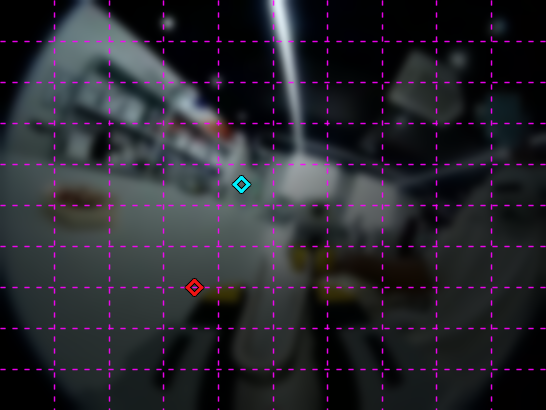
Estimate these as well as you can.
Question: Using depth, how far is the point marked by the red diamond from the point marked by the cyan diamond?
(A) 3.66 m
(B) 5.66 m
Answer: (B) 5.66 m

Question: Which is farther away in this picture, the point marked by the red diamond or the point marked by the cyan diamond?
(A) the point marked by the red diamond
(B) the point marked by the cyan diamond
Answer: (B) the point marked by the cyan diamond

